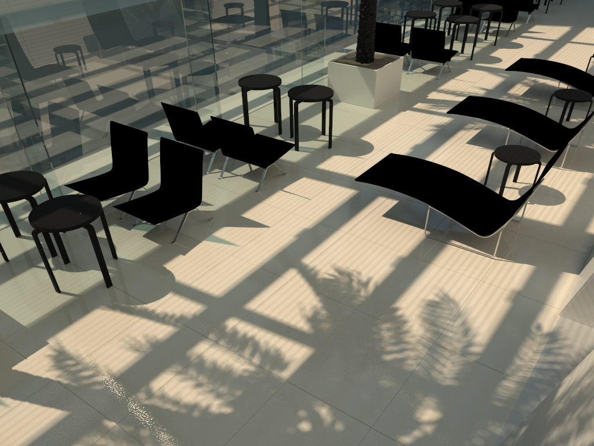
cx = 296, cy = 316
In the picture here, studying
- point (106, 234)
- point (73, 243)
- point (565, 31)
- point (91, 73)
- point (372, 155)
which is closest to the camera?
point (106, 234)

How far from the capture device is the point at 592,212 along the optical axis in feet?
20.5

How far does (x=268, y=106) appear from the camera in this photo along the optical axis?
9.24 meters

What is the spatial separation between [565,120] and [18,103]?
8.17 meters

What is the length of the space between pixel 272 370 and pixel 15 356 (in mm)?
2324

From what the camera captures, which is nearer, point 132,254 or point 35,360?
point 35,360

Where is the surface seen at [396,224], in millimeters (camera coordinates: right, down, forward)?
(1204, -1122, 6123)

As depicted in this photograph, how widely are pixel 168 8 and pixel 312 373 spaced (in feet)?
18.5

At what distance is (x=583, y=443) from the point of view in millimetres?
1892

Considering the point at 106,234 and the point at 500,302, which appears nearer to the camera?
the point at 500,302

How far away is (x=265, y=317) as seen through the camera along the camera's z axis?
16.0 feet

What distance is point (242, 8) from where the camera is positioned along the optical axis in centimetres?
794

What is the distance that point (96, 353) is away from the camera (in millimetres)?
4558

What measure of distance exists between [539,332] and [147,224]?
4550 millimetres

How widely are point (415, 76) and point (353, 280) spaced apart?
7.11 metres

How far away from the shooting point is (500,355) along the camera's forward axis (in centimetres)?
446

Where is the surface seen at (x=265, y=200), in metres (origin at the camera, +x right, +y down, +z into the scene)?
(-0.41, -1.53, 6.62)

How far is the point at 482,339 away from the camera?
4612 mm

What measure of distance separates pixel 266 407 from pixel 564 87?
9396 mm

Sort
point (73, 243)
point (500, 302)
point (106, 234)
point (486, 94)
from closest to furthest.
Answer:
point (500, 302) < point (106, 234) < point (73, 243) < point (486, 94)

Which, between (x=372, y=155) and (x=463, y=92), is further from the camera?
(x=463, y=92)

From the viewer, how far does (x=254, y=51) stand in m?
8.50

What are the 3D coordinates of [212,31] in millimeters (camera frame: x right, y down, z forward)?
(-1280, -4306, 7618)
